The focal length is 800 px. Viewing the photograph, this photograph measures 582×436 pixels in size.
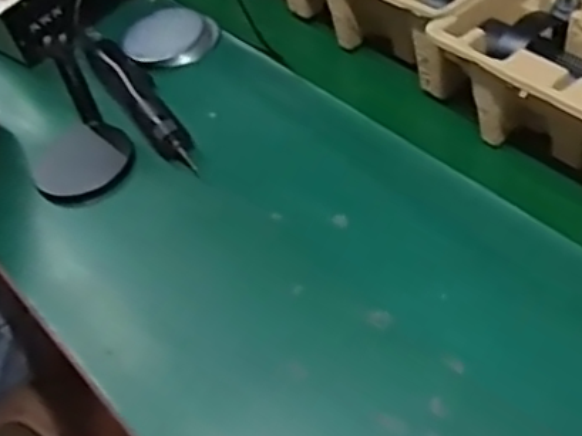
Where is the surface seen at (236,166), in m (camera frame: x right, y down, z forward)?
(-0.052, -0.050, 0.774)

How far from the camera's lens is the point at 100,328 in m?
0.655

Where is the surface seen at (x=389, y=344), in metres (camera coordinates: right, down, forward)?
(0.075, 0.097, 0.611)

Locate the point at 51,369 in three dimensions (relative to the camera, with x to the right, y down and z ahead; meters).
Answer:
(-0.325, 0.207, 1.116)

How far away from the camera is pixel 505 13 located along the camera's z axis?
72.7 cm

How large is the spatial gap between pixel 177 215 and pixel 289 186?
10.7cm

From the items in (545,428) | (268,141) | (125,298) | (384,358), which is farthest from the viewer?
(268,141)

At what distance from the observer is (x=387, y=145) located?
28.28 inches

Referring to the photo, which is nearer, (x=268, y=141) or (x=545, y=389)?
(x=545, y=389)

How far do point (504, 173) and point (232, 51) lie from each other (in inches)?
12.75

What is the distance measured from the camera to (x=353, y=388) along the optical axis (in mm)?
598

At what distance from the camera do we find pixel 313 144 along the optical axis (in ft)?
2.468

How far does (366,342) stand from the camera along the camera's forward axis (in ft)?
2.025

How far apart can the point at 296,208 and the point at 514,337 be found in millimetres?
231

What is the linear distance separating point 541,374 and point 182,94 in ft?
1.587

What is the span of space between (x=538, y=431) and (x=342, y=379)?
0.148m

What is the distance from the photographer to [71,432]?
3.925ft

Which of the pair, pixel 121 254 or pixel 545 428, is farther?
pixel 121 254

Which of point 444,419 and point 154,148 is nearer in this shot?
point 444,419

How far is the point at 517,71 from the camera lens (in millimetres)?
633

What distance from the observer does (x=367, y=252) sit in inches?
26.36

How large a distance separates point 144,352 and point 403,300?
0.208 m

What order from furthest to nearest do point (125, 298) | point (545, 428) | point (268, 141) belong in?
point (268, 141), point (125, 298), point (545, 428)
